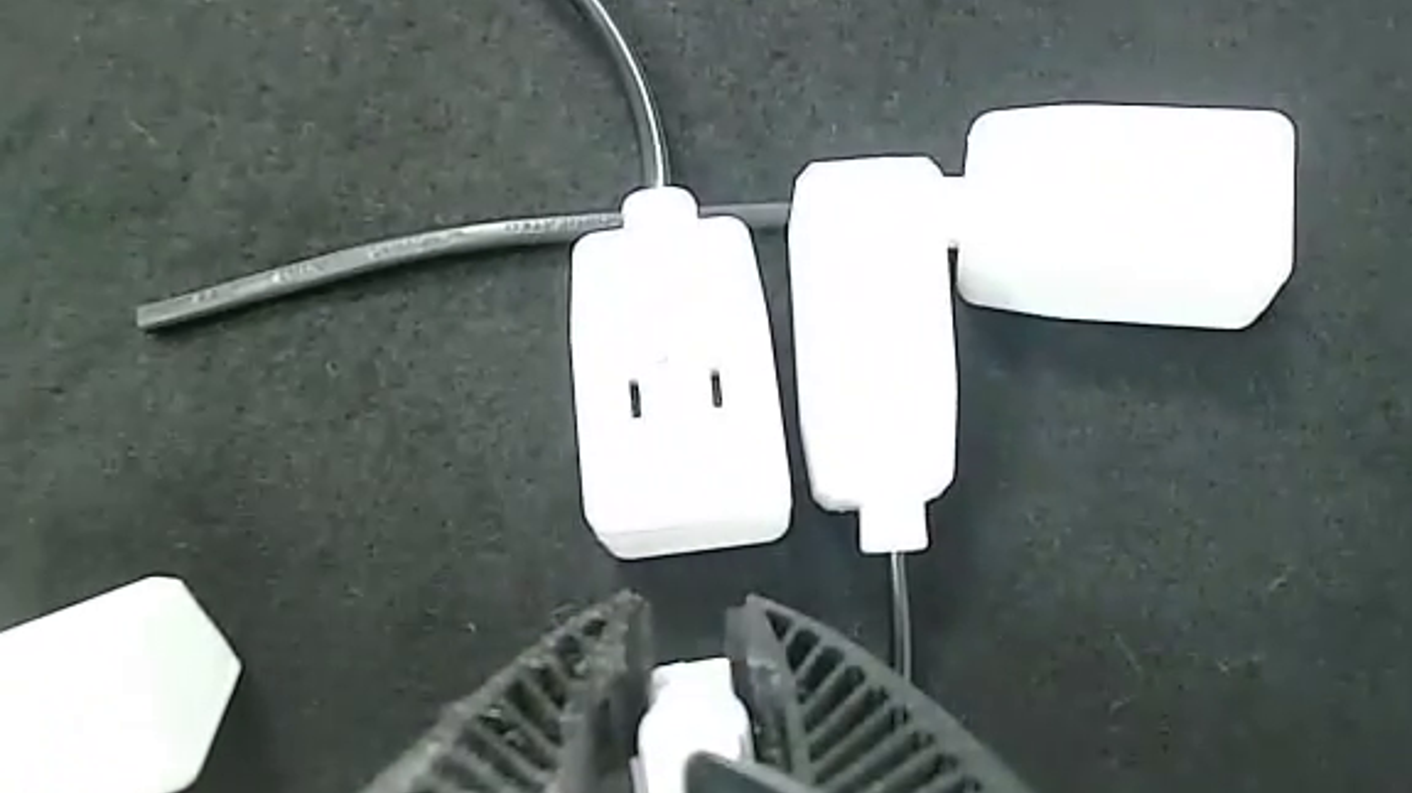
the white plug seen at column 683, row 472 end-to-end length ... 58 millimetres
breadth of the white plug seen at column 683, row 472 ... 29 millimetres
